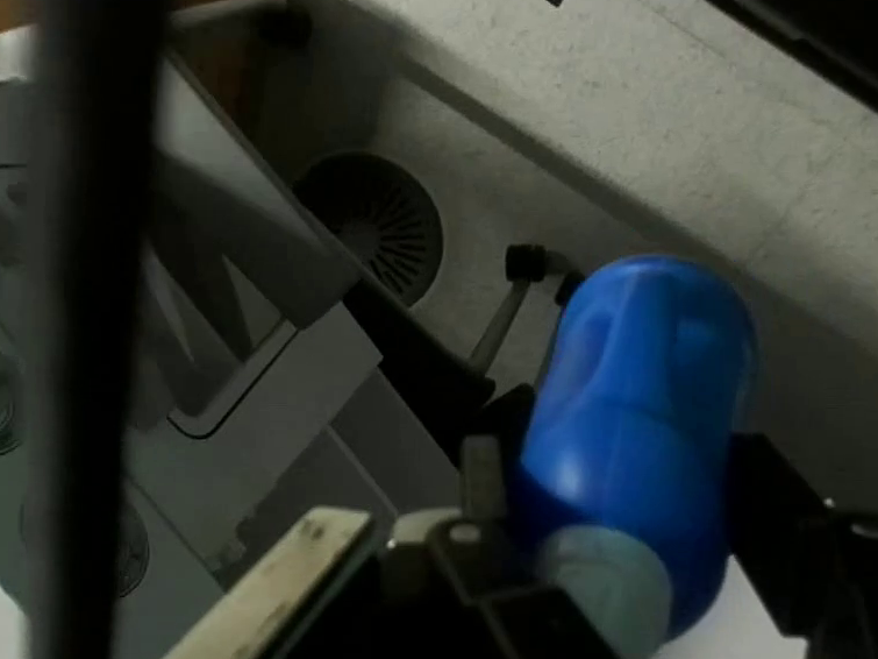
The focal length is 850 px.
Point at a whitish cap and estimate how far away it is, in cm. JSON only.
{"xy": [607, 576], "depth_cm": 13.4}
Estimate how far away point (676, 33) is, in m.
1.021
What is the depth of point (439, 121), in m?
1.116
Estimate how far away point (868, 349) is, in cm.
110.2
